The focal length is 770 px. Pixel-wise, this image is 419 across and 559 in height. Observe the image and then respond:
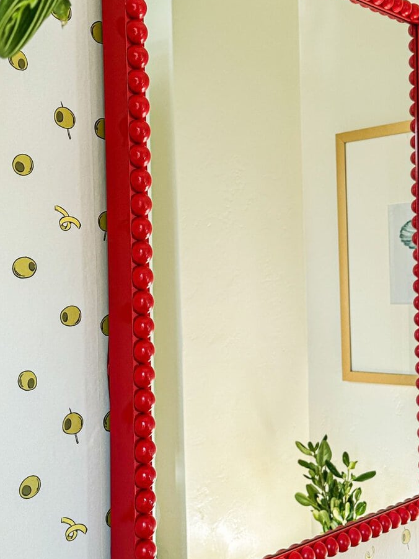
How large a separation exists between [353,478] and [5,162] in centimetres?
65

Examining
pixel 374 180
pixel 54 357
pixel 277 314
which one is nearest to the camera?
pixel 54 357

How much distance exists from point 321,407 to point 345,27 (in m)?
0.54

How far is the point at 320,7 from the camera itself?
41.1 inches

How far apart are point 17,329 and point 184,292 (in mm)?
193

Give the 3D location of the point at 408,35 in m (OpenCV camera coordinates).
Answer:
(0.31, -0.39, 1.20)

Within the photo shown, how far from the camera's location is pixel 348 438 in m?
1.07

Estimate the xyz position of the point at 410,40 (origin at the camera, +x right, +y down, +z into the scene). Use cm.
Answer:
(32, -38, 121)

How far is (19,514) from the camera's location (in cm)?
74

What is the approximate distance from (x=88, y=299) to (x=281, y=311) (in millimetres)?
275

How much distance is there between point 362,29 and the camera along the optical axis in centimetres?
112

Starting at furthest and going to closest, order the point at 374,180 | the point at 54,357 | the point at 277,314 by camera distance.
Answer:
the point at 374,180 → the point at 277,314 → the point at 54,357

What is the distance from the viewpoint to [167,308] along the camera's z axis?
0.83m

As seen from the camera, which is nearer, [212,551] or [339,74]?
[212,551]

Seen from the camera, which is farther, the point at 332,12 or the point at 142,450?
the point at 332,12

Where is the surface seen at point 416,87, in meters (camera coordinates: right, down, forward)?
(0.33, -0.30, 1.20)

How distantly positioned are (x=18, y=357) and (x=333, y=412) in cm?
48

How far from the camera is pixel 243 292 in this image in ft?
3.03

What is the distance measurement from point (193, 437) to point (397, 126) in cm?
61

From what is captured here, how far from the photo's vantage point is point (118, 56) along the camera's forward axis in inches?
31.2

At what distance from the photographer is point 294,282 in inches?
39.2

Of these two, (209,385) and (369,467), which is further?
(369,467)

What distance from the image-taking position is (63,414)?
78cm
